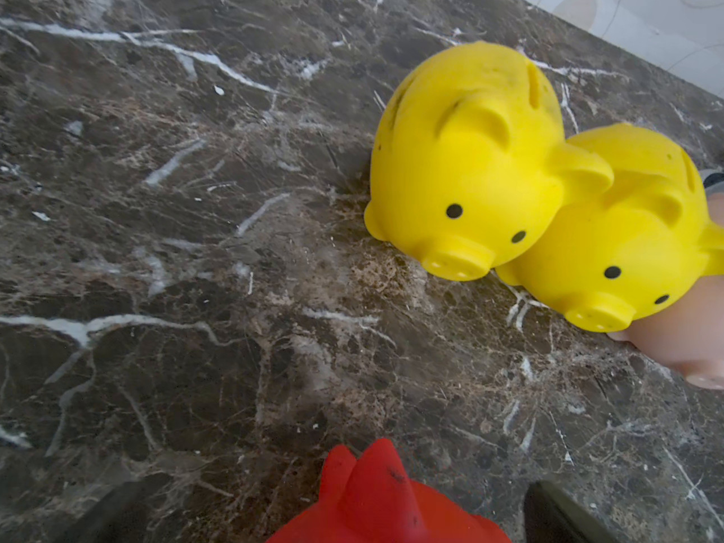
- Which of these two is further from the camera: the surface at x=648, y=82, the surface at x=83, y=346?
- the surface at x=648, y=82
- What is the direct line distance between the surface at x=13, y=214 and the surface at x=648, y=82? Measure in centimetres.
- roughly 61.1 centimetres
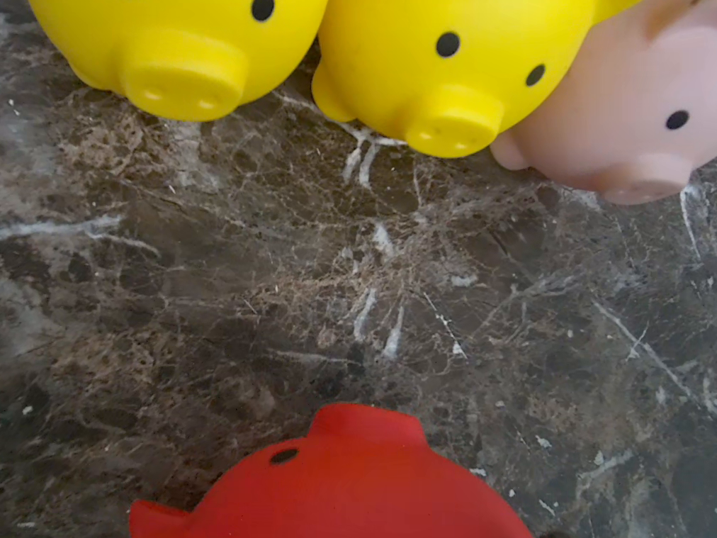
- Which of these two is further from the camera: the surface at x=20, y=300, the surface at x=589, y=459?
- the surface at x=589, y=459
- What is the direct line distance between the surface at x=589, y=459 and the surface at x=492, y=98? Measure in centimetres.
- roughly 17.4 centimetres
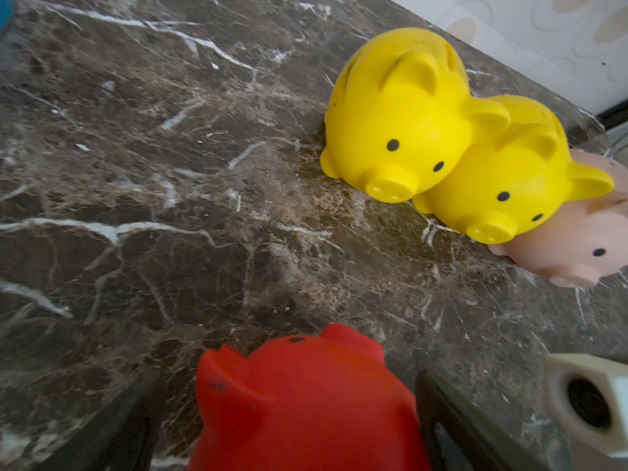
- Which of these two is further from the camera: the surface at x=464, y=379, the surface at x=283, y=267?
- the surface at x=464, y=379
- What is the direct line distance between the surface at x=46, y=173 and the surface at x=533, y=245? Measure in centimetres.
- roughly 38.0 centimetres
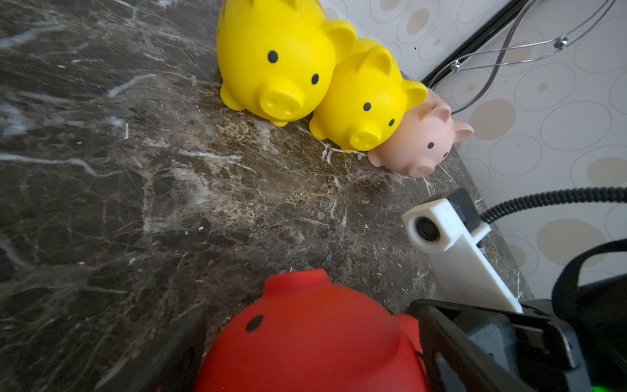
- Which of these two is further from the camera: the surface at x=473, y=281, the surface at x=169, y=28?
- the surface at x=169, y=28
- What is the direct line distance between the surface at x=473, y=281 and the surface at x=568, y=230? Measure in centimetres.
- roughly 59.9 centimetres
